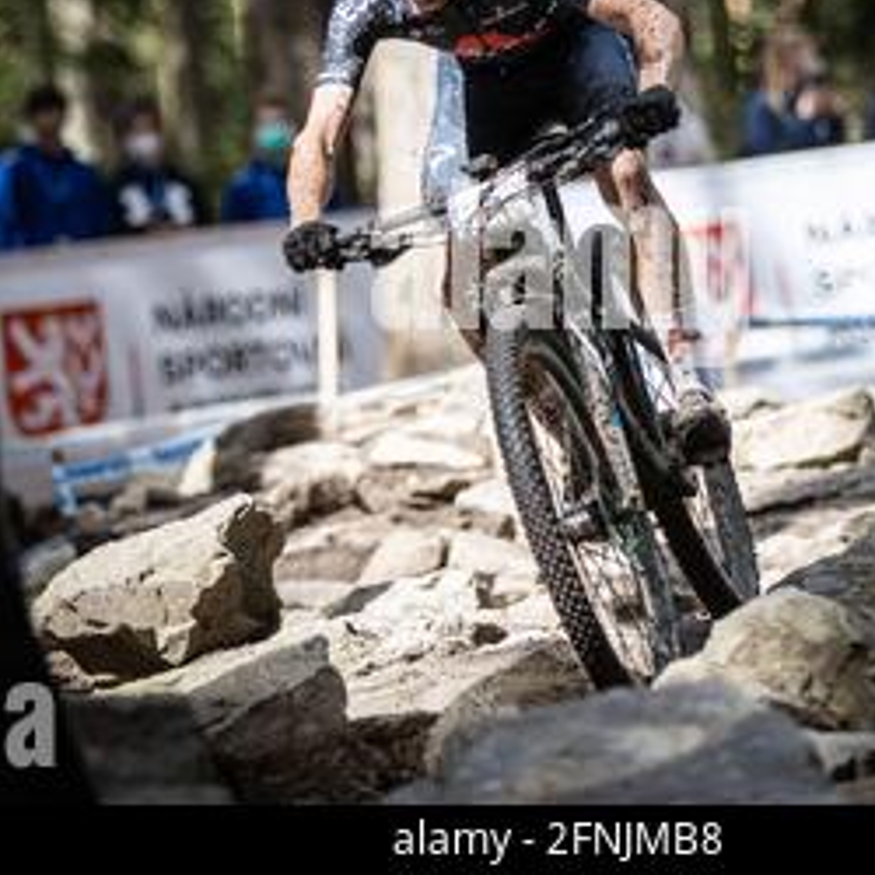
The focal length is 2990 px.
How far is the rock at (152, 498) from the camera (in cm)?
1229.7
